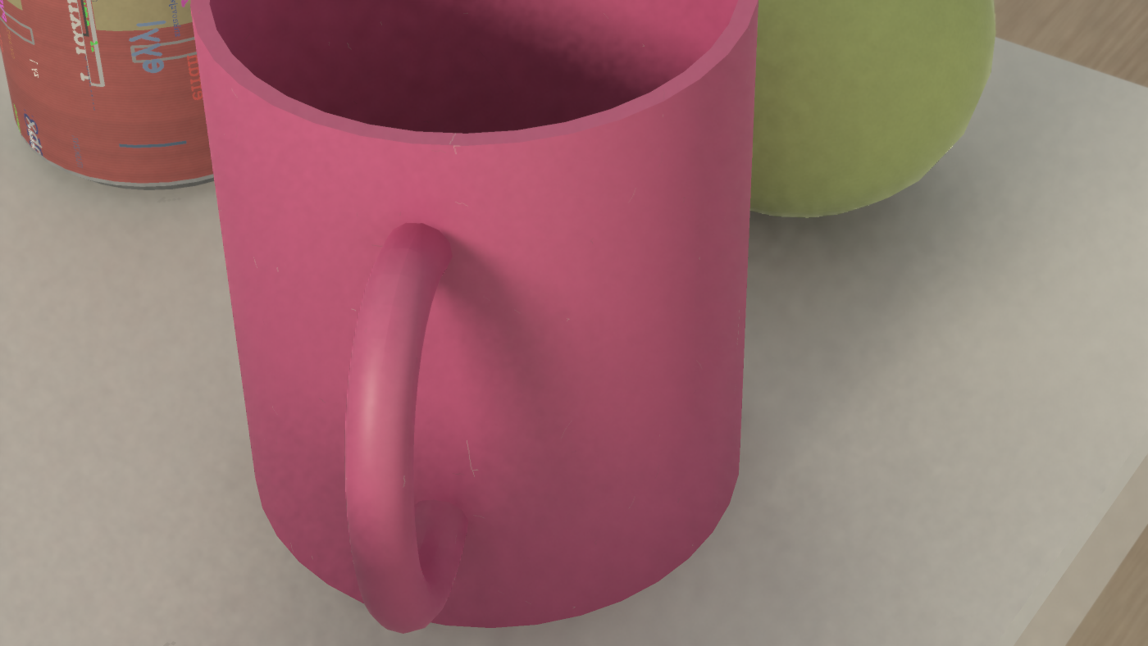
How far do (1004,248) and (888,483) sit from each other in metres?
0.074

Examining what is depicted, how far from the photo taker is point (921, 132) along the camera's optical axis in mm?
474

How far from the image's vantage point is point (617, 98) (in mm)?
449

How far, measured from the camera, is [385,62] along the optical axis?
44.6 centimetres

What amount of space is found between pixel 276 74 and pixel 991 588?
0.153 m

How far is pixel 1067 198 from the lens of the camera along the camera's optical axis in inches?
20.14

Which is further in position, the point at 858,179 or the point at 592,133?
the point at 858,179

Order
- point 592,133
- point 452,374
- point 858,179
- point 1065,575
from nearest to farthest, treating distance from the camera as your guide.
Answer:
point 592,133
point 452,374
point 1065,575
point 858,179

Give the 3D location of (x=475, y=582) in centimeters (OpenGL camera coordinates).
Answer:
(-1.7, -4.4, -41.6)

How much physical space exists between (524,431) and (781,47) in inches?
4.18

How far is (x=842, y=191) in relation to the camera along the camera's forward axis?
479mm

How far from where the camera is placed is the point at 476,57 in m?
0.451

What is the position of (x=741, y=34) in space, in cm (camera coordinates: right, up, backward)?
(2.6, 4.4, -37.7)

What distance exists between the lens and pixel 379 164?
14.21 inches

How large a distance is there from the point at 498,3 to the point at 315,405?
8.7cm

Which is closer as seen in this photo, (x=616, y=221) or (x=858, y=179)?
(x=616, y=221)

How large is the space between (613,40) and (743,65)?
0.063m

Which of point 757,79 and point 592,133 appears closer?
point 592,133

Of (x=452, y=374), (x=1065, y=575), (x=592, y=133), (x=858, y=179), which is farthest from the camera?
(x=858, y=179)

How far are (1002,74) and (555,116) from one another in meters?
0.133

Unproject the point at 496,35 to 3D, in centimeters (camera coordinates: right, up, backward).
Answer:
(-1.4, 5.2, -44.8)

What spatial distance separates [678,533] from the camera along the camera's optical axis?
16.86 inches

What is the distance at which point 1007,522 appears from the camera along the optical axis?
441 millimetres
